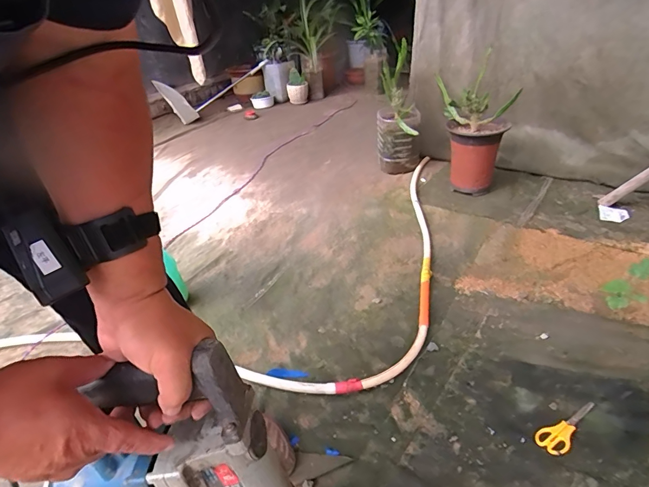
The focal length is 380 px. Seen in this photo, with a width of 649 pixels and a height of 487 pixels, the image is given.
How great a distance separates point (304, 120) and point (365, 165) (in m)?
0.88

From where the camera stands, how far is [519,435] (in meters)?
0.65

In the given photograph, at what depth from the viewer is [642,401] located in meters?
0.62

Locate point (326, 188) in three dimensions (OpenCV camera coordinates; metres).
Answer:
(0.009, -0.206, 1.433)

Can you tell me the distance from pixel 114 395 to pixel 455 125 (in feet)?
3.97

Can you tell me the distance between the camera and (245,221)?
1425mm

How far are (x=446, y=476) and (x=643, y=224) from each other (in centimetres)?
81.1

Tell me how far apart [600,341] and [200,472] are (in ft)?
2.48

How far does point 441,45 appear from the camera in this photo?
1435 mm

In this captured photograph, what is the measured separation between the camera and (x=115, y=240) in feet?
1.03

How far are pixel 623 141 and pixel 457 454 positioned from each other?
1010mm

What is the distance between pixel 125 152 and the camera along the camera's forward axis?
31.3cm

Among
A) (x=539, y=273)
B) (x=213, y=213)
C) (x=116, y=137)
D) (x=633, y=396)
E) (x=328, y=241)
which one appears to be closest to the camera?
(x=116, y=137)

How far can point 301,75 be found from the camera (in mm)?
2597

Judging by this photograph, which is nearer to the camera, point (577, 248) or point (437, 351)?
point (437, 351)

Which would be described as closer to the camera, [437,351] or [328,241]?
[437,351]

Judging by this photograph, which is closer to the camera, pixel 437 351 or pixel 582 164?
pixel 437 351

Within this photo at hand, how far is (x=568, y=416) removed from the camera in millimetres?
646

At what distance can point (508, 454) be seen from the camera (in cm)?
63.7

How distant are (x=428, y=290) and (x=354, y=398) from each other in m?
0.34

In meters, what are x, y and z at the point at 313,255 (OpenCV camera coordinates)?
(-0.034, 0.037, 1.215)

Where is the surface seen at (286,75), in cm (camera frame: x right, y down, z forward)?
(-26.6, -116.7, 263.2)

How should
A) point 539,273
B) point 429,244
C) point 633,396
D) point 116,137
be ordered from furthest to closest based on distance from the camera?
point 429,244 > point 539,273 > point 633,396 > point 116,137
